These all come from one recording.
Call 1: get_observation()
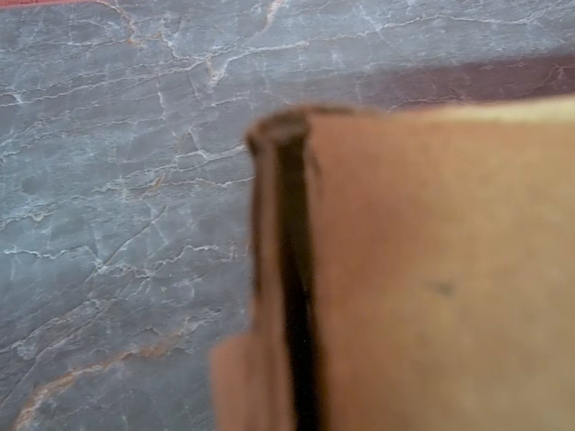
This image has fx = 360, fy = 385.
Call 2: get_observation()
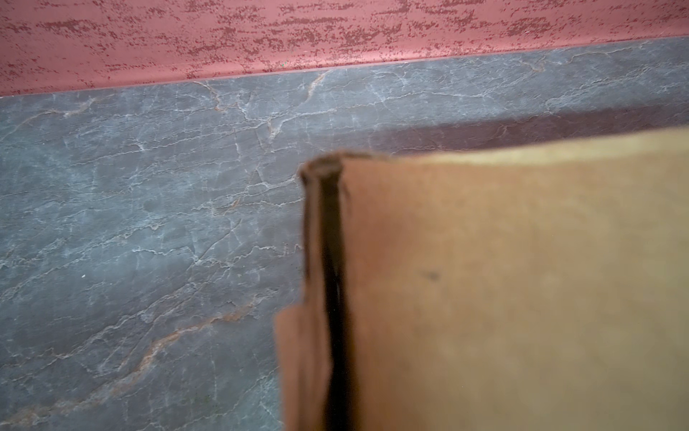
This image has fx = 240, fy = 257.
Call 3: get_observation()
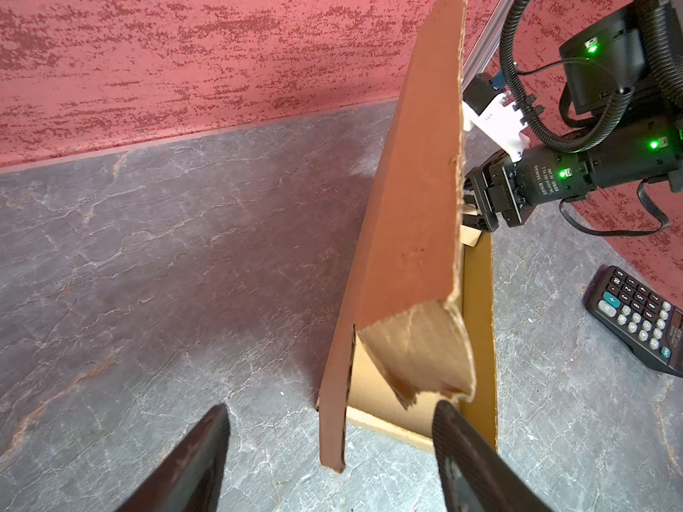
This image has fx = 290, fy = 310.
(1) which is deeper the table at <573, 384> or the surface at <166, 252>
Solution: The table at <573, 384>.
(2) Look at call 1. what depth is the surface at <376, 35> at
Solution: 9.9 inches.
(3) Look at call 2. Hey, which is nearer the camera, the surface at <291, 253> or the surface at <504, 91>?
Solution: The surface at <291, 253>.
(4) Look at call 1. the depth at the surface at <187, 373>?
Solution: 7.1 inches.
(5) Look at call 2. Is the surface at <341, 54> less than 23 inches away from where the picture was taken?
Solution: Yep.
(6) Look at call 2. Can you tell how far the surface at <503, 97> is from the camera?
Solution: 10.1 inches.
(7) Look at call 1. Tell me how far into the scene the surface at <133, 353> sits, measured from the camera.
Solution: 7.4 inches.
